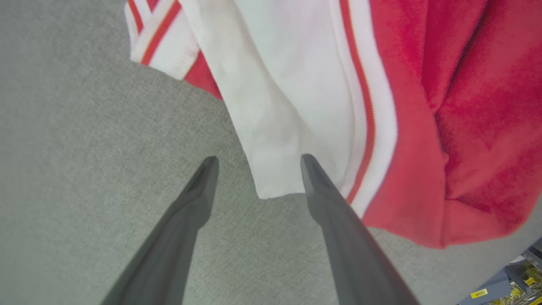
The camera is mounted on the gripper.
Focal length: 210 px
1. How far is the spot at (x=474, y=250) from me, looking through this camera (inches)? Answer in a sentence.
From where the picture was taken, the spot at (x=474, y=250) is about 5.7 inches away.
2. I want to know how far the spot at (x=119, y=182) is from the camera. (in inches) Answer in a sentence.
The spot at (x=119, y=182) appears at a camera distance of 6.0 inches.
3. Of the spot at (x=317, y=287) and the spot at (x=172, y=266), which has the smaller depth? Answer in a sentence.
Between the spot at (x=317, y=287) and the spot at (x=172, y=266), the one closer to the camera is the spot at (x=172, y=266).
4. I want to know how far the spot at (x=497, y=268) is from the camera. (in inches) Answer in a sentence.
The distance from the camera to the spot at (x=497, y=268) is 5.9 inches.
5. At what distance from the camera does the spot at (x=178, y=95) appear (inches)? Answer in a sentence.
The depth of the spot at (x=178, y=95) is 5.1 inches.
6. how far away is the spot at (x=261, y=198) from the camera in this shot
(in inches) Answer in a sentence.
Along the camera's viewing axis, the spot at (x=261, y=198) is 5.4 inches out.
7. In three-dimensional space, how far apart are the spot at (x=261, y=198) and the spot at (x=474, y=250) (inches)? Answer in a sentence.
The vector from the spot at (x=261, y=198) to the spot at (x=474, y=250) has a length of 6.4 inches.
